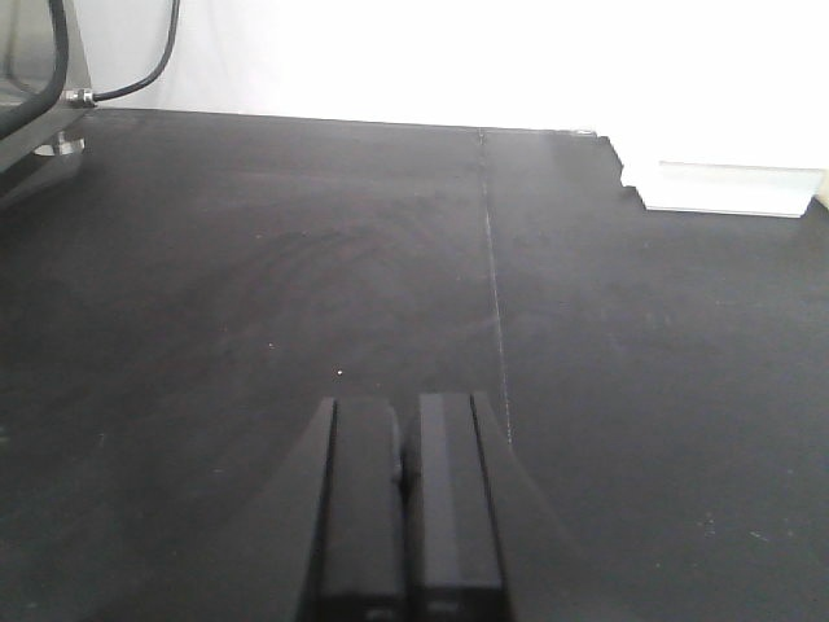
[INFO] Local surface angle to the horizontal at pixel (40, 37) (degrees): 76
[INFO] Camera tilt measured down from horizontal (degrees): 35
